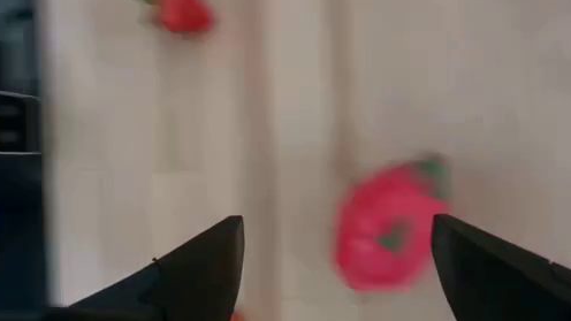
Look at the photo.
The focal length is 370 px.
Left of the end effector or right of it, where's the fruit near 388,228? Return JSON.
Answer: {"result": "right"}
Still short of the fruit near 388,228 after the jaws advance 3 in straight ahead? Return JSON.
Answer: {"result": false}
